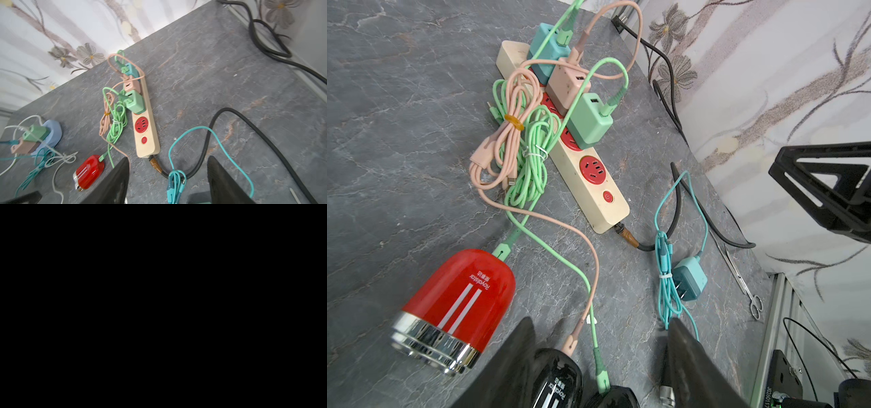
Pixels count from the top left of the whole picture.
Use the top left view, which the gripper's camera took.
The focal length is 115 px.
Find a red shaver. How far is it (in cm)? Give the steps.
Pixel: (89, 171)
Endpoints: (81, 164), (97, 179)
Span in pixels = sqrt((97 - 81)^2 + (179 - 164)^2) = 22 px
Physical span ≈ 5.2 cm
Distance = focal length * physical span / span in pixels = 115 * 5.2 / 22 = 27.2 cm
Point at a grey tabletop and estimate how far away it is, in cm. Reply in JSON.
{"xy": [212, 79], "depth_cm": 29.3}
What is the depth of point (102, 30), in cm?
43.9
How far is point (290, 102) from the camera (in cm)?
21.7
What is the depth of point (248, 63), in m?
0.275
